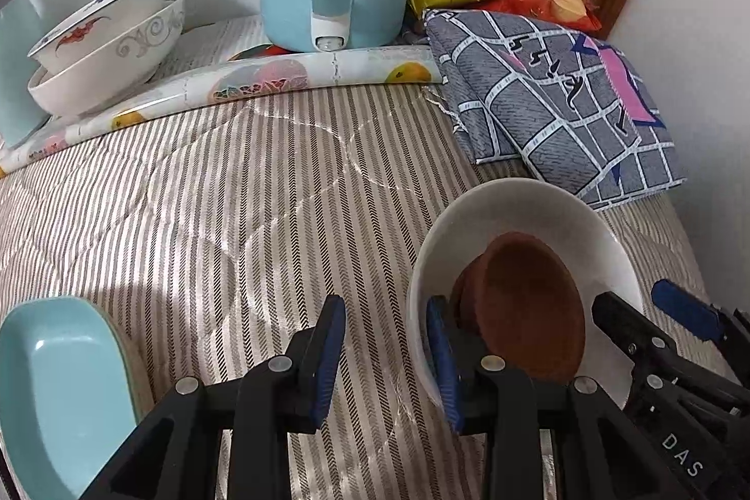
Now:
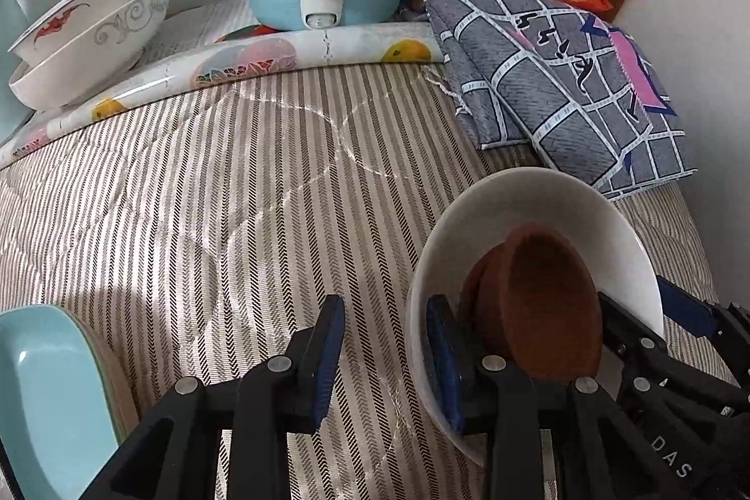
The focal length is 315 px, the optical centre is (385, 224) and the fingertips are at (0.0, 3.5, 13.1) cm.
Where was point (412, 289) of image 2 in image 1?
[411, 289]
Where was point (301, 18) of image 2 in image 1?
[311, 40]
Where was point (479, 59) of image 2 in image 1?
[474, 81]
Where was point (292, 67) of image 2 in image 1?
[303, 86]
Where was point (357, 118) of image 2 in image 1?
[363, 135]
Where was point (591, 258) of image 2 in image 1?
[576, 260]
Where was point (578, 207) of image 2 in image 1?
[562, 215]
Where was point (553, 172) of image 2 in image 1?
[537, 182]
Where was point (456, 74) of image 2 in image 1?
[453, 95]
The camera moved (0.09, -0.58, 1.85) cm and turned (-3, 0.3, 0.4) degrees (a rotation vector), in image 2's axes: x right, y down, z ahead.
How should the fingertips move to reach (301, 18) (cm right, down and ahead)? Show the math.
In image 1: (311, 40)
Lens distortion: too large to triangulate
Estimated depth ≈ 20.3 cm
Right of the camera ≈ -6.6 cm
Down from the camera ≈ -16.2 cm
From the fingertips = (right, down, depth) - fingertips = (-6.6, -16.2, 20.3) - (0.0, 3.5, 13.1) = (-6.6, -19.7, 7.2) cm
Between the fingers? no
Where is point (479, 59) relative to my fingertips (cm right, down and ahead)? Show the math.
In image 1: (474, 81)
Lens distortion: too large to triangulate
Estimated depth ≈ 16.9 cm
Right of the camera ≈ 5.9 cm
Down from the camera ≈ -10.2 cm
From the fingertips = (right, down, depth) - fingertips = (5.9, -10.2, 16.9) - (0.0, 3.5, 13.1) = (5.9, -13.7, 3.8) cm
Between the fingers? no
